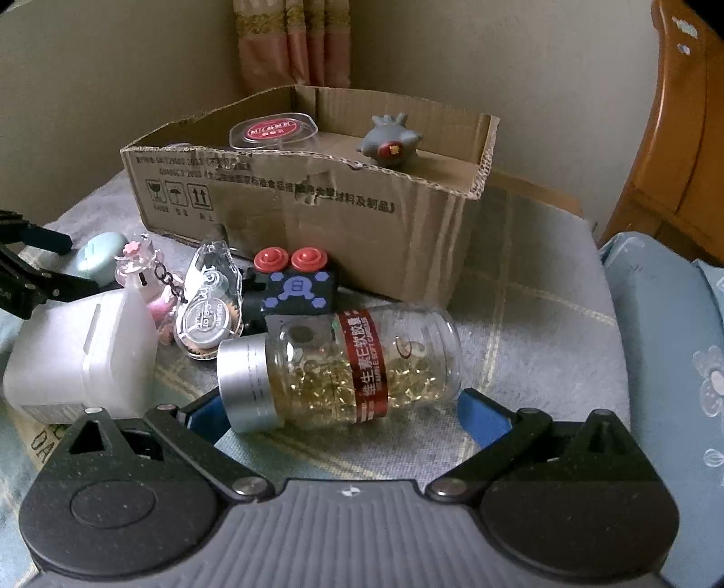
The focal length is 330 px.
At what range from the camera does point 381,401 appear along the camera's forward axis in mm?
111

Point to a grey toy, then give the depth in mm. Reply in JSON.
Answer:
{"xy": [387, 143], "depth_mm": 258}

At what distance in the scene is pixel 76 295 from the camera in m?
0.17

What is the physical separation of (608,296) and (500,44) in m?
0.72

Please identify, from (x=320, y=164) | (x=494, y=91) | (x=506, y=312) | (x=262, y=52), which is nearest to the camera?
(x=320, y=164)

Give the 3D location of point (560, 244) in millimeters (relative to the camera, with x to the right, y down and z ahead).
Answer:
(185, -58, 253)

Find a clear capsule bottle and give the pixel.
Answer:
(340, 369)

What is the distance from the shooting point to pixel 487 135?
1.000ft

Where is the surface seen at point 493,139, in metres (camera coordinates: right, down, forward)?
(0.109, -0.131, 0.218)

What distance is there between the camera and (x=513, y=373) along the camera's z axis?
0.535 ft

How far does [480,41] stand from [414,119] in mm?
553

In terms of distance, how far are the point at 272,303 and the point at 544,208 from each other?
29.2 cm

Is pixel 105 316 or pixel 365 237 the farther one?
pixel 365 237

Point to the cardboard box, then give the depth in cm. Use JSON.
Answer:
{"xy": [317, 208], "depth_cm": 16.6}

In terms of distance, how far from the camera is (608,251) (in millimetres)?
543

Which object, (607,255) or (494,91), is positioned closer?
(607,255)

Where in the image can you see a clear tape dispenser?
(206, 312)

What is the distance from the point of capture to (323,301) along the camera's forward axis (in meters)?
0.16

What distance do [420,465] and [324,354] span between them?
0.07m

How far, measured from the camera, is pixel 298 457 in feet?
0.43

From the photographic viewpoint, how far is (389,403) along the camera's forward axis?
0.371ft

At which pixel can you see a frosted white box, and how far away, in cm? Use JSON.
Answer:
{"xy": [86, 348], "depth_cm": 11.3}
